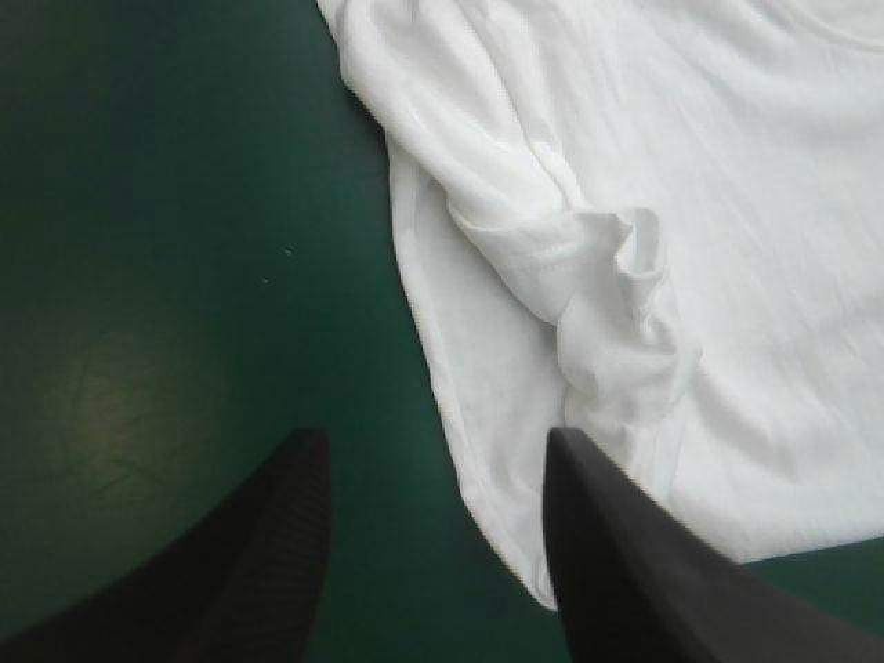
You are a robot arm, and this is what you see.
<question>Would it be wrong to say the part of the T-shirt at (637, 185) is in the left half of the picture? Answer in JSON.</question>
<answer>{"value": "yes"}</answer>
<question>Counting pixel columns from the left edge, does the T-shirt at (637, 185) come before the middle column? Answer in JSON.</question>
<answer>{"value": "no"}</answer>
